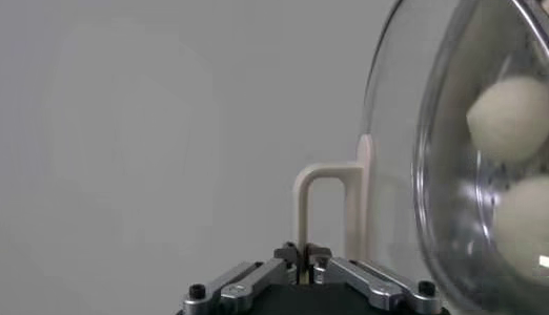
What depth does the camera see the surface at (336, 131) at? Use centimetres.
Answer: About 56.0 cm.
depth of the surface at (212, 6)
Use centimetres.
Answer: About 55.7 cm.
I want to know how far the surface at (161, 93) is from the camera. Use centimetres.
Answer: About 56.1 cm.
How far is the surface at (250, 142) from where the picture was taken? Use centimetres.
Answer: About 56.0 cm.
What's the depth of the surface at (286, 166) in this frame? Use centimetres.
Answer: About 56.1 cm.
